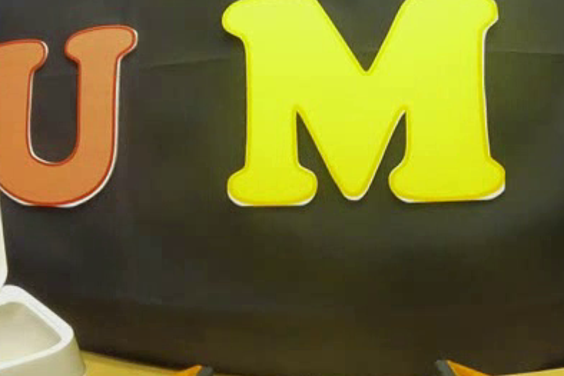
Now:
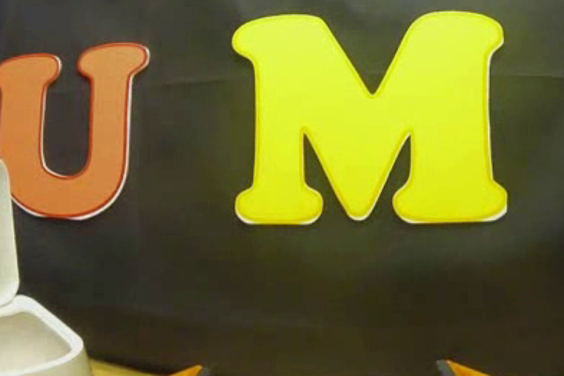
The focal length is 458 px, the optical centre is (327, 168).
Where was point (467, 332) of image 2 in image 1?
[467, 314]
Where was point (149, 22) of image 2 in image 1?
[137, 4]
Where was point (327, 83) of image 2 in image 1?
[319, 61]
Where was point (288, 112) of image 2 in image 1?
[280, 90]
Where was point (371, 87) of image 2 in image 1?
[365, 64]
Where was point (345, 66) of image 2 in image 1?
[338, 43]
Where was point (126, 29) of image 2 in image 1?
[114, 11]
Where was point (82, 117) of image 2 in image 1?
[70, 102]
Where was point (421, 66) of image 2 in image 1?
[415, 42]
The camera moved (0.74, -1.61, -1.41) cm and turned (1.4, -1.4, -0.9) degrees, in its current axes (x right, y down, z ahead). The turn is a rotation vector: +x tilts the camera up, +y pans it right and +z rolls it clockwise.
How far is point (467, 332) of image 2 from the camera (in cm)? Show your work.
Match in image 1: (467, 314)
Lens distortion: too large to triangulate
Depth by eye ≈ 63.2 cm
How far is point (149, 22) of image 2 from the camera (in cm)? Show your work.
Match in image 1: (137, 4)
Lens distortion: too large to triangulate
Depth by eye ≈ 66.4 cm
